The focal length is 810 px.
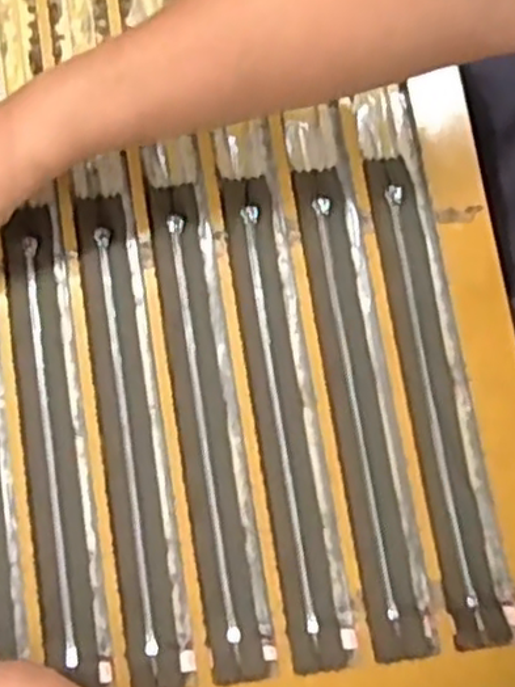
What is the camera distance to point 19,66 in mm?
452

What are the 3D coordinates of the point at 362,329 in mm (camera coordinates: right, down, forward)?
(55, -8, 454)

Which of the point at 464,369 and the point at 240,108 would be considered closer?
the point at 240,108

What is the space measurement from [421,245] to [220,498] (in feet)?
0.581

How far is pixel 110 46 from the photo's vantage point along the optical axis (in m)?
0.350

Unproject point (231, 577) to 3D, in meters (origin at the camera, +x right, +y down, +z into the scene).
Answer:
(-0.015, 0.120, 0.428)

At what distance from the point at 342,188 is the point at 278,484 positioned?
0.546ft

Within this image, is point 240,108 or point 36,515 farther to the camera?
point 36,515

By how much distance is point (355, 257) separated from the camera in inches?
18.01

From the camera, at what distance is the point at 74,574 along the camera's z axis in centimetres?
41.9

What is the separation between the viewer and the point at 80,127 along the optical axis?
355 millimetres

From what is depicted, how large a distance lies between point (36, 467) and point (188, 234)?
0.151 meters

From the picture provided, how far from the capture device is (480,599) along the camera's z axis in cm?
43.9

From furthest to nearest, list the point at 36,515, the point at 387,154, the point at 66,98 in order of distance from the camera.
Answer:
the point at 387,154, the point at 36,515, the point at 66,98

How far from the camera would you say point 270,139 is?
1.488ft

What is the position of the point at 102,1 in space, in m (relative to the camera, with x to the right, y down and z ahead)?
(-0.091, -0.201, 0.460)

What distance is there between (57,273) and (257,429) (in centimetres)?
13.8

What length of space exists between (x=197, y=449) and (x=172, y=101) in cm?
18.5

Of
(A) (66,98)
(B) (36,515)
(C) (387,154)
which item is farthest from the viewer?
(C) (387,154)

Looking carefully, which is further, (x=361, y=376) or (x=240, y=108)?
(x=361, y=376)

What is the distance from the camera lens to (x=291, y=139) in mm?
456

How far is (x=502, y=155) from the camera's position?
0.484 meters

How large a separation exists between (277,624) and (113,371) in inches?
6.06
